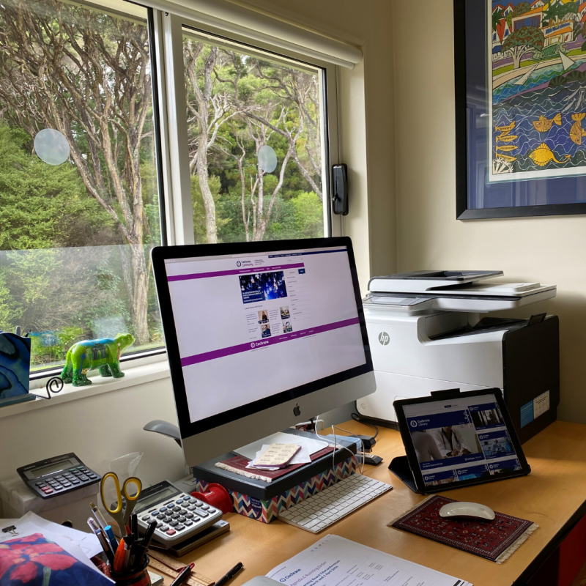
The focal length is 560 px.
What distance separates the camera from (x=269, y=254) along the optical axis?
1.22 meters

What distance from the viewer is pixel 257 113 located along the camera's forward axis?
1.72 m

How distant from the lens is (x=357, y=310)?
1.41 meters

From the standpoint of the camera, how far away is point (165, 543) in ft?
3.20

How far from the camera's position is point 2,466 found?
108cm

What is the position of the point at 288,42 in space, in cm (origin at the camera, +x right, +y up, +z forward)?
(-1, 73, 164)

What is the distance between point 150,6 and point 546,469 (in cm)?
144

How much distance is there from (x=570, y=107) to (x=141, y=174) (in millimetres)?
1236

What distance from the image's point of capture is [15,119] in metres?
1.18

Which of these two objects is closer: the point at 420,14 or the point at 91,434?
the point at 91,434

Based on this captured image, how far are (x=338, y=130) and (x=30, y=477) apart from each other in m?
1.46

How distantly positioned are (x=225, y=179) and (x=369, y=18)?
796mm

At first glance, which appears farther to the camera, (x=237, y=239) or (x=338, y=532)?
(x=237, y=239)

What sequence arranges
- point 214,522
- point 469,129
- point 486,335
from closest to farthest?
point 214,522
point 486,335
point 469,129

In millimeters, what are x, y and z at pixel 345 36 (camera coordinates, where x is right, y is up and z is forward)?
(167, 821, 1800)

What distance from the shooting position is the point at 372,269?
1959 millimetres

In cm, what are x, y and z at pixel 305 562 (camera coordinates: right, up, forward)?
(2, -45, 95)

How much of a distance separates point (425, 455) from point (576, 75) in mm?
1180

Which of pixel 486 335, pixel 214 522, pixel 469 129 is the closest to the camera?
pixel 214 522

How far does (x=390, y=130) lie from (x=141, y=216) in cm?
103

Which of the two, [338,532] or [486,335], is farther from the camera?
[486,335]

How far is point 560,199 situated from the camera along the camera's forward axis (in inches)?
66.3

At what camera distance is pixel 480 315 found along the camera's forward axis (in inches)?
73.3
